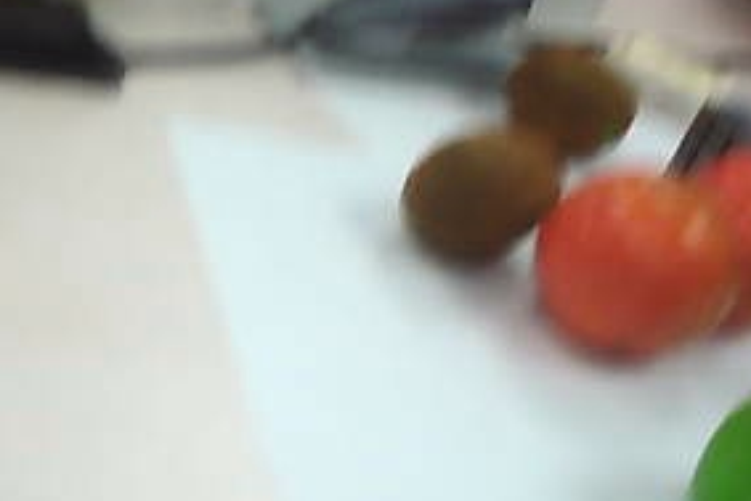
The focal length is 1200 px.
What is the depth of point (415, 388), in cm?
44.1
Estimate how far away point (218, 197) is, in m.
0.52
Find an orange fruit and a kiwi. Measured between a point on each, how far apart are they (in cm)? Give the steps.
Orange fruit: at (632, 250), depth ≈ 45.2 cm
Kiwi: at (481, 189), depth ≈ 49.2 cm
Gap in the image plane ≈ 5.6 cm
Depth gap = 49.2 - 45.2 = 4.0 cm
Straight-line distance = √(gap in the image plane² + depth gap²) = √(5.6² + 4.0²) = 6.9 cm
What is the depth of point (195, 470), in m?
0.37
